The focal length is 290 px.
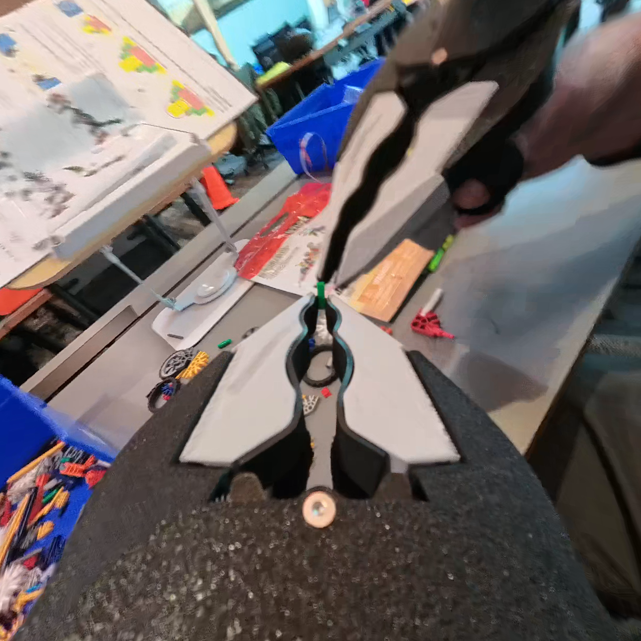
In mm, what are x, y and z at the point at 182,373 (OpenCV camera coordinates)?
(-170, 67, 358)

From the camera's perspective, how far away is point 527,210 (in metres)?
0.28

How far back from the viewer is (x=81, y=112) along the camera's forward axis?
34.6 cm

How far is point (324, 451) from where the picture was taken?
21.5 cm

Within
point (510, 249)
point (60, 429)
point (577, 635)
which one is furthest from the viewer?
point (510, 249)

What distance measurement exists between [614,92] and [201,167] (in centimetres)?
38.6

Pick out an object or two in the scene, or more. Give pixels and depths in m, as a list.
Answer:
- table [500, 318]: 0.220 m

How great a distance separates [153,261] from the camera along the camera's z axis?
1404mm

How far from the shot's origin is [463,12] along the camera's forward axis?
12.9 cm

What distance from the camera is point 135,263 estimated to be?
4.493 ft

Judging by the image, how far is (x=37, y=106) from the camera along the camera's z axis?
0.33m

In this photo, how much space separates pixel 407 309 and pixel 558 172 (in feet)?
0.72

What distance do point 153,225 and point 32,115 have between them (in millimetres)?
1273

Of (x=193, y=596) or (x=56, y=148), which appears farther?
(x=56, y=148)

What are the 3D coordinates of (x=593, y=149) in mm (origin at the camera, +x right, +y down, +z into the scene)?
(161, -100, 167)

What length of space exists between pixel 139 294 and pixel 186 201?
163.6 cm

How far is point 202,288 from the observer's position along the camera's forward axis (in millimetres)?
472

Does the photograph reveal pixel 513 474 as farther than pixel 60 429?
No
